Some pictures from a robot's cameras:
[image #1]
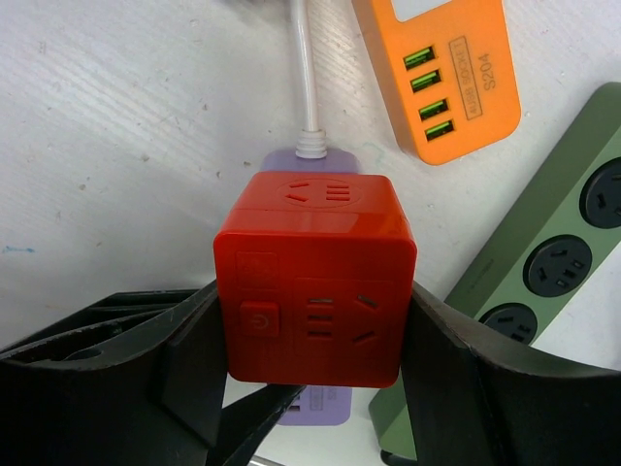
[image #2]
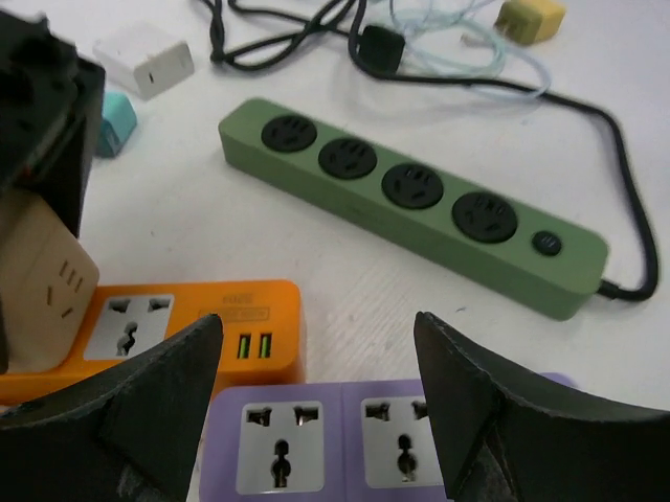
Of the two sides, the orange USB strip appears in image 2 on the left.
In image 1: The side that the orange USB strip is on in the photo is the right.
